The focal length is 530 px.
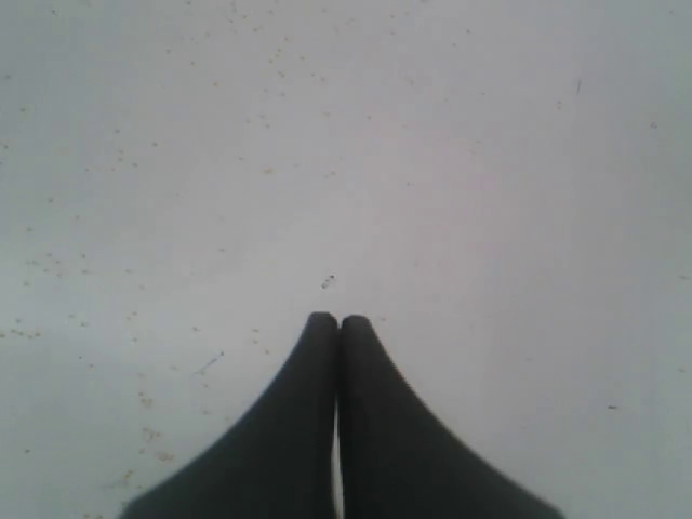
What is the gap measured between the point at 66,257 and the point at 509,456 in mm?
223

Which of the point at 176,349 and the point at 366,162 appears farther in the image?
the point at 366,162

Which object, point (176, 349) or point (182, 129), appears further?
point (182, 129)

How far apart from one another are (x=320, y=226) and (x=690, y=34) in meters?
0.232

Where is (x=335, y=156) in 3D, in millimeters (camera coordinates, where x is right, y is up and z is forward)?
(-5, 41, 269)

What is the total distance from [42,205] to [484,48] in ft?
0.776

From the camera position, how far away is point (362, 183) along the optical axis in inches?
10.51

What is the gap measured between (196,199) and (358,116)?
0.092 metres

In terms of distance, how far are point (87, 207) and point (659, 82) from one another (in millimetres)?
301

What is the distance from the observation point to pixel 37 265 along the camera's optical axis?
0.248m

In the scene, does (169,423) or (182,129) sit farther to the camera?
(182,129)

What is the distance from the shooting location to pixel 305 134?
10.64 inches

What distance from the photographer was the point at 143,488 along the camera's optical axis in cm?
23.1

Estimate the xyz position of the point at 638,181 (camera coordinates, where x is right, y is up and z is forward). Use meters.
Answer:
(0.151, 0.029, 0.277)

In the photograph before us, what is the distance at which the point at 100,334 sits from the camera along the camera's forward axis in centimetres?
24.3

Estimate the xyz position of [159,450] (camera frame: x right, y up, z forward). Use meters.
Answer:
(-0.081, -0.093, 0.235)

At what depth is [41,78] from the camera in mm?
267

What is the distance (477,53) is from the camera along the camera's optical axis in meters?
0.286

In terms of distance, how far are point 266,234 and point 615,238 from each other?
17.4cm

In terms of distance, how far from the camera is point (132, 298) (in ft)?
0.812

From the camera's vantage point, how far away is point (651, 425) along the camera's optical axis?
0.251 m
